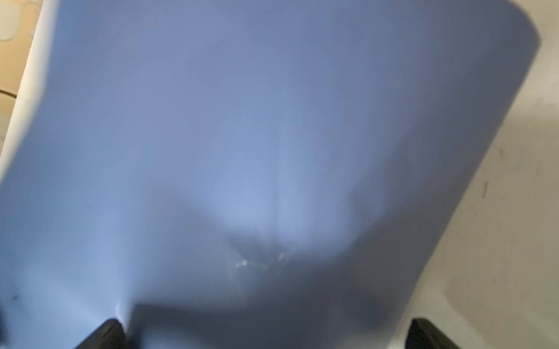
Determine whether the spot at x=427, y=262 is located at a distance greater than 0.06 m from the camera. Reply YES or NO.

YES

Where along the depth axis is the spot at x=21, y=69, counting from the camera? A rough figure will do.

0.48 m

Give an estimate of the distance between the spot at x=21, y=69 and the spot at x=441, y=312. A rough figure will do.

0.65 m

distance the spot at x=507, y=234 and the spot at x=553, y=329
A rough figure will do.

0.03 m

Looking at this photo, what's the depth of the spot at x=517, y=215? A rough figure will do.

0.11 m

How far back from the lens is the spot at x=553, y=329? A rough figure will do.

0.10 m

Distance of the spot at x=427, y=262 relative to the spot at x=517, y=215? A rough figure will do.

0.03 m

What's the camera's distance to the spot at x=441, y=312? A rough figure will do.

0.12 m

